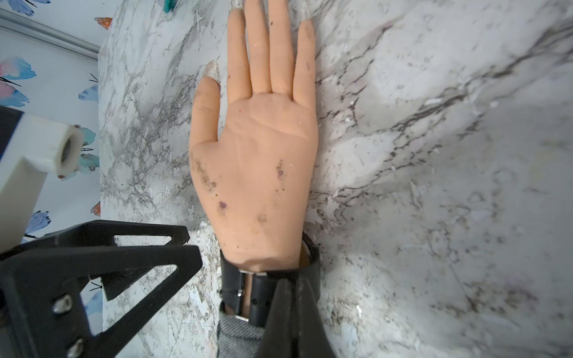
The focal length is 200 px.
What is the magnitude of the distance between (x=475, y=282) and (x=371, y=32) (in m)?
0.13

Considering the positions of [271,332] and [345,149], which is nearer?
[271,332]

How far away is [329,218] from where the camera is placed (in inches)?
5.04

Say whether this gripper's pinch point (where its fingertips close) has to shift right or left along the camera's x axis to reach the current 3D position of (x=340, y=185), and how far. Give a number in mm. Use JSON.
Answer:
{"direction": "right", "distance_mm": 32}

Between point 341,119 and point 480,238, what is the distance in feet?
0.28

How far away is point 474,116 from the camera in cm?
8.7

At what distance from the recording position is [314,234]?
135mm

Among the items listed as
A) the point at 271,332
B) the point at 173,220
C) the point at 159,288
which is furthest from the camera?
the point at 173,220

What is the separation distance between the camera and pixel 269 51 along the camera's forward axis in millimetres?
139

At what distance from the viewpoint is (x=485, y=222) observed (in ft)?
0.28

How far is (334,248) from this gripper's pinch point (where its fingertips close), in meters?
0.04

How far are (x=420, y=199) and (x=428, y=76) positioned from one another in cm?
5.6

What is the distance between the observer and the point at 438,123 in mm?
95

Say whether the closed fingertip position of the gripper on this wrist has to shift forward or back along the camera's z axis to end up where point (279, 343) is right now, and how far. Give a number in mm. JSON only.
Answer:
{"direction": "back", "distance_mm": 33}

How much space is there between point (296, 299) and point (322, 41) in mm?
141

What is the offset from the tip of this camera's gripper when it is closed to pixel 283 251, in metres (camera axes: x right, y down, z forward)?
(-0.003, -0.013, 0.015)

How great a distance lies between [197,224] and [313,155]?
0.559ft

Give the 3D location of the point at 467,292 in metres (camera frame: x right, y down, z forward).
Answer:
(0.079, 0.047, 0.088)

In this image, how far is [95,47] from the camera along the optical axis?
1.895 feet

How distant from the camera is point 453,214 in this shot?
9.1 cm

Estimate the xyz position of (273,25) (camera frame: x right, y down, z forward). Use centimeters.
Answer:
(-1.0, -9.4, 13.2)

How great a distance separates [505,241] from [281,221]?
97 millimetres

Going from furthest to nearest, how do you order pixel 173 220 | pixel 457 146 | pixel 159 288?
1. pixel 173 220
2. pixel 159 288
3. pixel 457 146

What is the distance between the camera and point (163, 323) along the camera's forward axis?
284 mm

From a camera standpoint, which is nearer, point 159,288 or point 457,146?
point 457,146

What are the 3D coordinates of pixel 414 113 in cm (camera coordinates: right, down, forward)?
(6.3, -3.0, 10.1)
